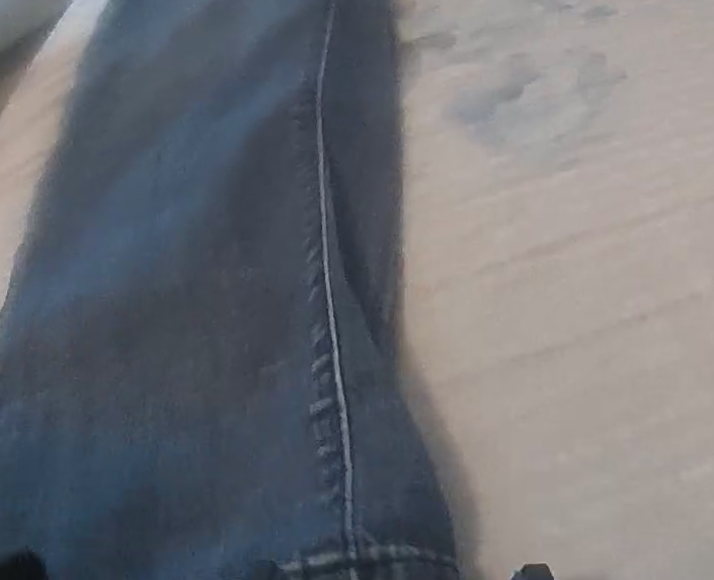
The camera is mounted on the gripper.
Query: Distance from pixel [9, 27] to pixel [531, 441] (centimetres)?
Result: 464.1 cm
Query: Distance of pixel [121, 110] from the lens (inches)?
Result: 12.6 in
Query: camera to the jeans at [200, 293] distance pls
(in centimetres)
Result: 19.4 cm
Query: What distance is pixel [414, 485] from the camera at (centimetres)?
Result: 13.5 cm
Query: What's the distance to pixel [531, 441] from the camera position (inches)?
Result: 5.9 in
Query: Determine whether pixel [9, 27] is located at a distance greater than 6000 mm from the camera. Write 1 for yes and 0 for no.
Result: 0
